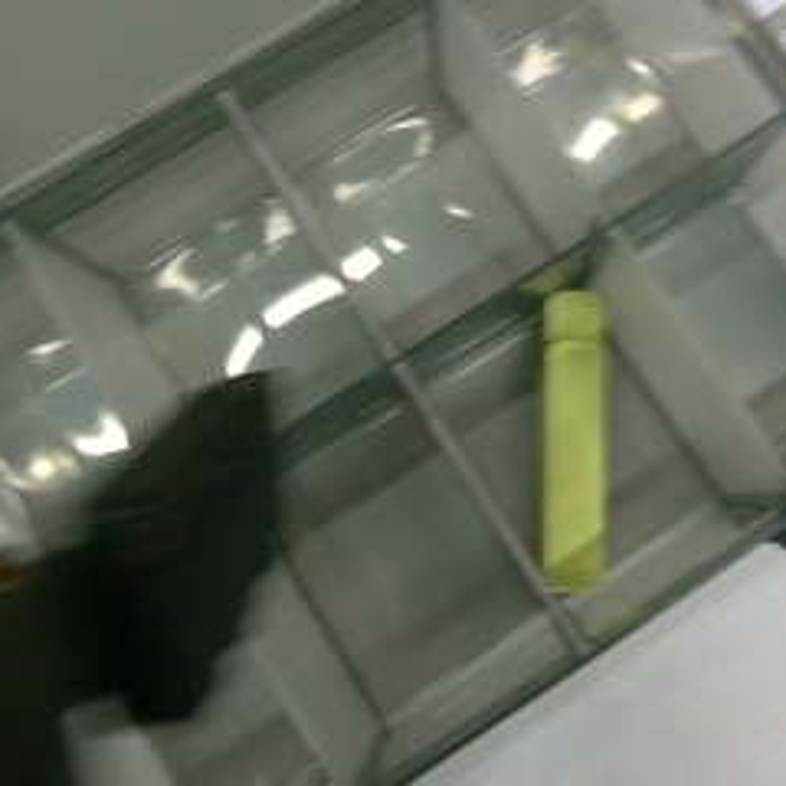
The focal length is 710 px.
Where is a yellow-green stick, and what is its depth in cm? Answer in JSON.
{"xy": [571, 437], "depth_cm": 15.8}
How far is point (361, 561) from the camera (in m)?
0.166
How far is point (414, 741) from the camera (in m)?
0.133
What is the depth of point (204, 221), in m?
0.174
